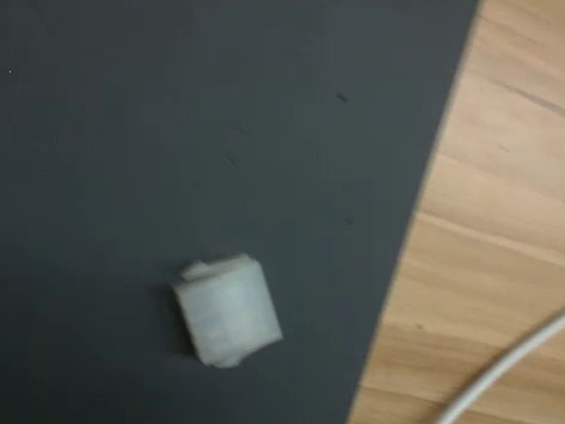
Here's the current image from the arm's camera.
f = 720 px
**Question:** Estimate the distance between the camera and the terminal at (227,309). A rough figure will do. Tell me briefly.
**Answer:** Depth: 0.21 m.

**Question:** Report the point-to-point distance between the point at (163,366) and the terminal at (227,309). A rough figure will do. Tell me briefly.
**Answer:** I'd say 0.03 m.

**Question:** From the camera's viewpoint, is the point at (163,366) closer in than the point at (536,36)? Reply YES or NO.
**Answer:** YES

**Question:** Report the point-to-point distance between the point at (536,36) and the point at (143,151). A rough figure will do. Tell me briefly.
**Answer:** Estimated: 0.14 m.

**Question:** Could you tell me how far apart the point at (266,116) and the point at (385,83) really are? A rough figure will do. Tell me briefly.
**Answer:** Somewhere around 0.04 m.

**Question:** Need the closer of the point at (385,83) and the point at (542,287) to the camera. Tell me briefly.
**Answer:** The point at (385,83) is closest.

